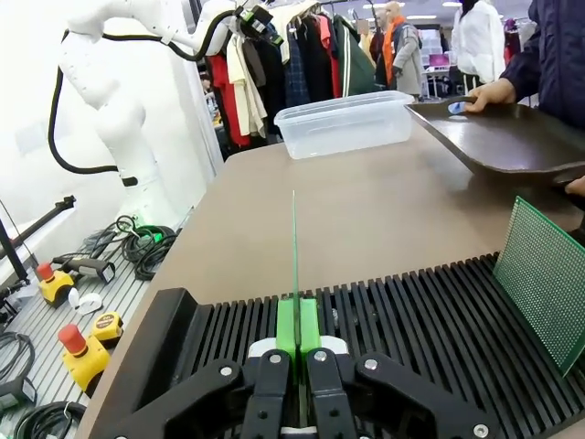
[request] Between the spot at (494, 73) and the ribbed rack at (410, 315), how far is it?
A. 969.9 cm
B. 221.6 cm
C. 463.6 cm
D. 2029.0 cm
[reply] B
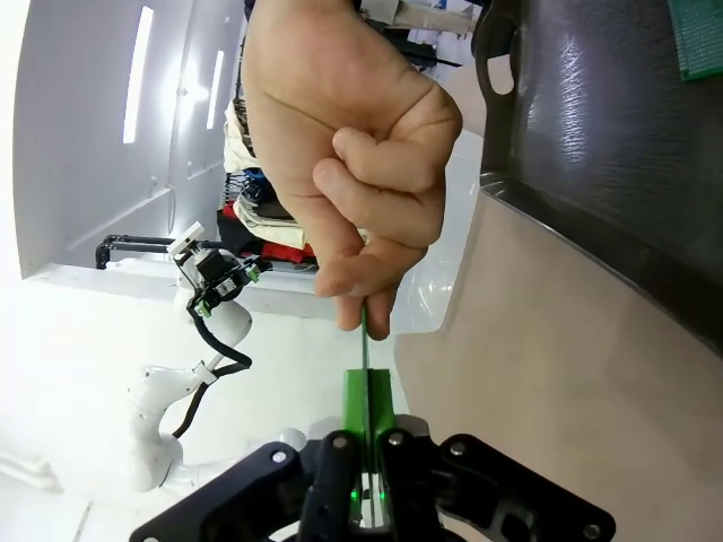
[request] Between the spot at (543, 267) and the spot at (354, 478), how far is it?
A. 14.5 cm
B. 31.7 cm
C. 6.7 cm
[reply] B
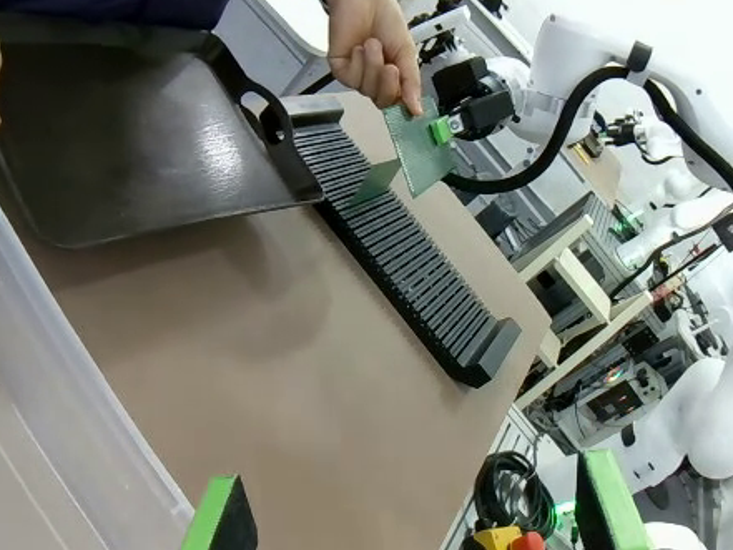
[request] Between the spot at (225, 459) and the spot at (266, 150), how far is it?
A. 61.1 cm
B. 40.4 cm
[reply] B
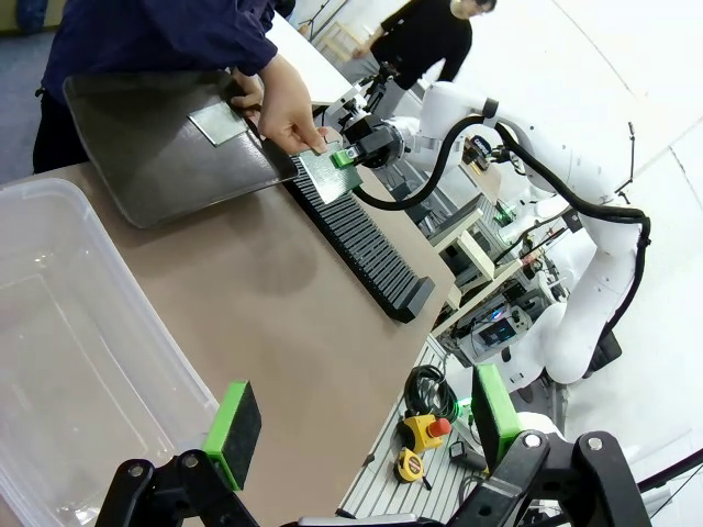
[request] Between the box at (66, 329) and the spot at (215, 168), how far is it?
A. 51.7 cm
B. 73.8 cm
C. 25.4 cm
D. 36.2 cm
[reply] D
